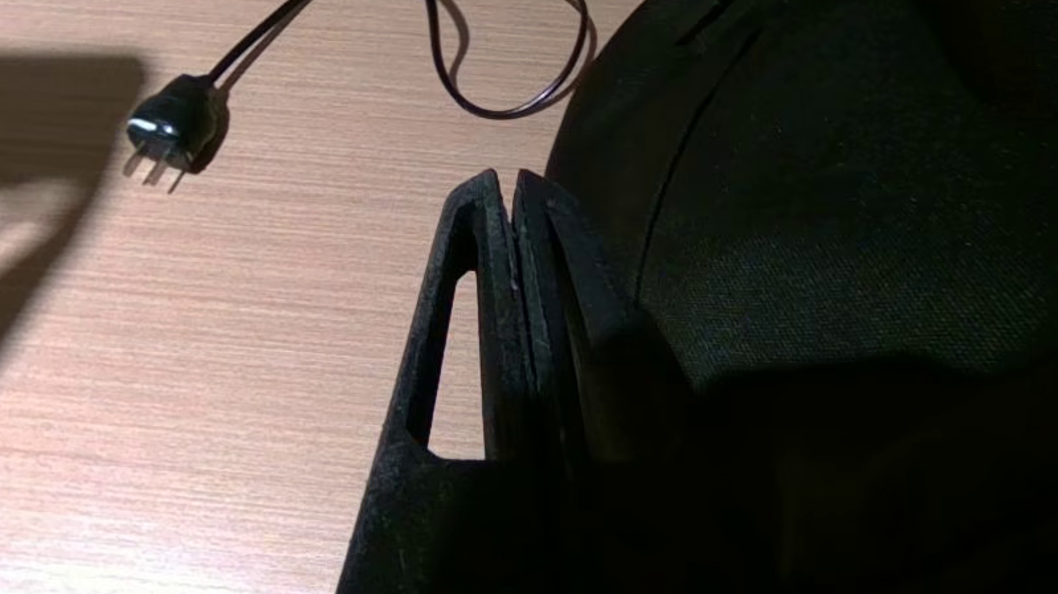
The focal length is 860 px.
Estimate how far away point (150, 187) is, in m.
0.363
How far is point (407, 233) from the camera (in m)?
0.352
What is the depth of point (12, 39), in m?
0.402
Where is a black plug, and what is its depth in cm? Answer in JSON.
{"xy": [176, 121], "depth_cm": 35.4}
